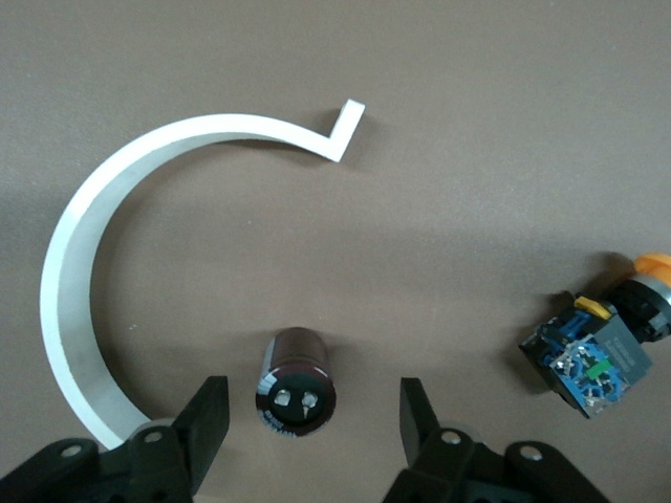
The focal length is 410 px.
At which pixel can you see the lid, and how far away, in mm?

Not in frame.

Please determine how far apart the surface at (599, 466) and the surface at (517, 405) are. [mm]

58 mm.

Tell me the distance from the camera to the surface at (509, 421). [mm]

203 mm.

